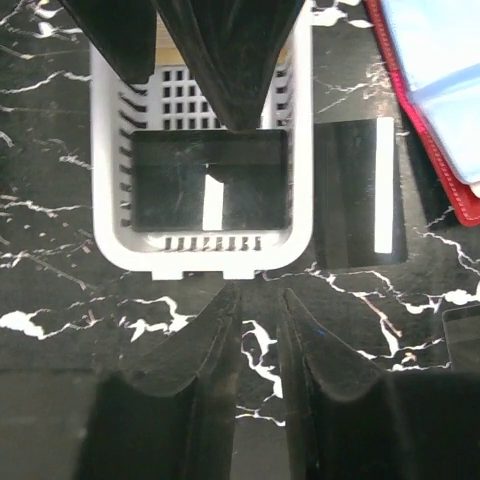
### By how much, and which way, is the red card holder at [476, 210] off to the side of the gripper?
Right by 11.3 cm.

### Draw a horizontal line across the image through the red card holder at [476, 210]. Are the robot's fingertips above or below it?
Below.

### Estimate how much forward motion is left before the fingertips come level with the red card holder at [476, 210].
7.5 cm.

